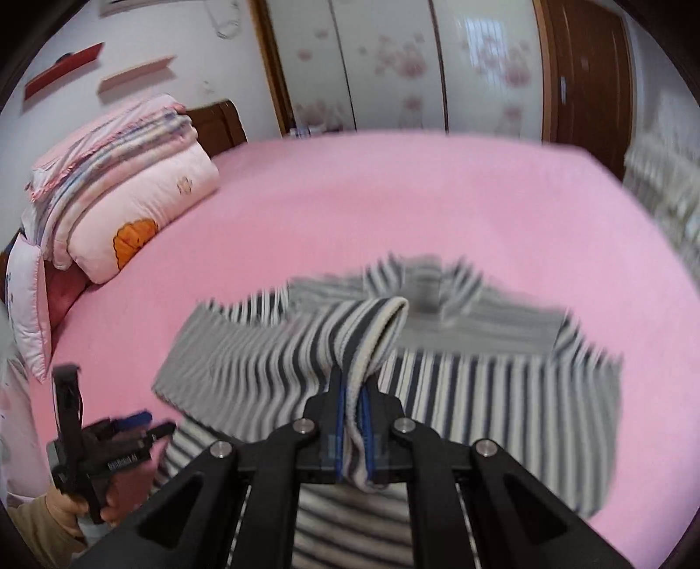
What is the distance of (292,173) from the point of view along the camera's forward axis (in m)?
0.81

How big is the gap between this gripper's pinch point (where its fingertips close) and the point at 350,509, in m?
0.13

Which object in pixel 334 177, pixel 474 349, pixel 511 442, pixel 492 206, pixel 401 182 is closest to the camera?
pixel 511 442

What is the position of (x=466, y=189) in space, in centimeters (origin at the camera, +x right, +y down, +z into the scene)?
(25.9, -25.6, 53.1)

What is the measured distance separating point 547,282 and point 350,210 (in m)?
0.39

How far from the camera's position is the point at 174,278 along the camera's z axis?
0.47 meters

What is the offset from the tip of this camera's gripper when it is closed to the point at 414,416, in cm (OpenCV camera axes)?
(5.3, 6.3, 8.5)

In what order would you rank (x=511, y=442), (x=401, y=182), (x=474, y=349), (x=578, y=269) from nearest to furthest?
1. (x=511, y=442)
2. (x=474, y=349)
3. (x=578, y=269)
4. (x=401, y=182)

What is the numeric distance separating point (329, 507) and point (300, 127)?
248.2 centimetres

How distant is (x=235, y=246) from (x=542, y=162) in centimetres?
97.2

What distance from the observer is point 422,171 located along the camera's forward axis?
25.36 inches

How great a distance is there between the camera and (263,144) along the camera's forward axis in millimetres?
1396

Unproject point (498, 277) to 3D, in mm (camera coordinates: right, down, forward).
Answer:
(194, -33, 319)

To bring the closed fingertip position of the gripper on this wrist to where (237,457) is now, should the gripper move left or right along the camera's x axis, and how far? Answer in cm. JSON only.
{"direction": "left", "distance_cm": 3.6}

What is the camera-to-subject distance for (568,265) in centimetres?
30.9

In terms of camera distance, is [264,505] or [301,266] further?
[301,266]

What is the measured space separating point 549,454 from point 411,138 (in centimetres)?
115.4

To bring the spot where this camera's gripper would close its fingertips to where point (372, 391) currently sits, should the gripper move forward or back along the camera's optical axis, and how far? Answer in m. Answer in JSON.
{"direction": "back", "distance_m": 0.027}

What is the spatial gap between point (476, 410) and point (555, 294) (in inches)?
7.96

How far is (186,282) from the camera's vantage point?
17.75 inches

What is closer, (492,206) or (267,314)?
(267,314)

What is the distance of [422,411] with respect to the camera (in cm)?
21.7

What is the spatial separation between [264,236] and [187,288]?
0.611 ft

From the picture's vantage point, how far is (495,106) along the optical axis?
121.6 centimetres

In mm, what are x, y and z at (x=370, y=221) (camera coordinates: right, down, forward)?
(33, -147, 473)

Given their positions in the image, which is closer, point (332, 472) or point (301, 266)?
point (332, 472)

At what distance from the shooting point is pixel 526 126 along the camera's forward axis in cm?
121.1
